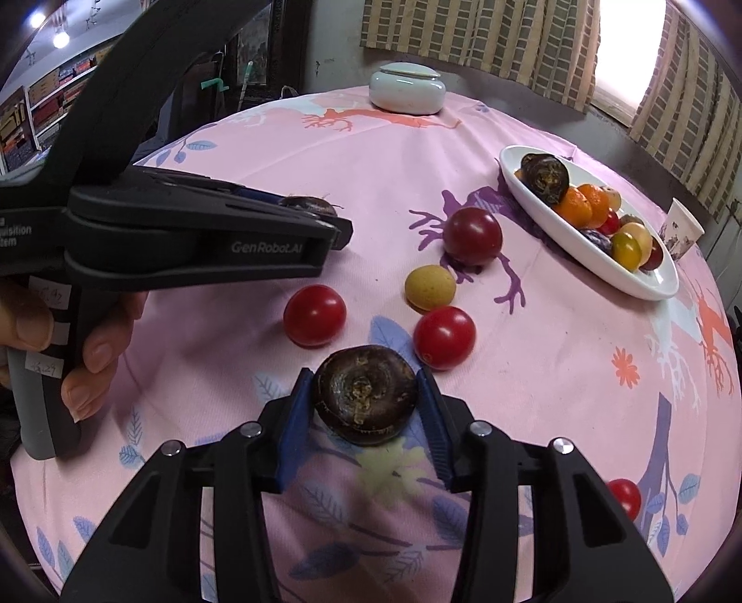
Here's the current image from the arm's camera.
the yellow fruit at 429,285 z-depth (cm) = 15
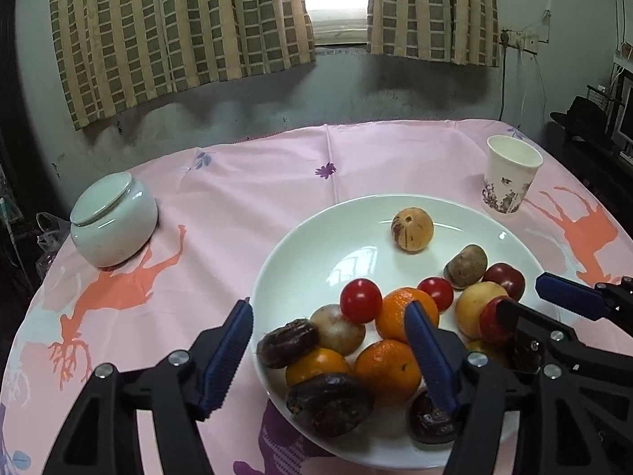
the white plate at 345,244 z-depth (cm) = 27
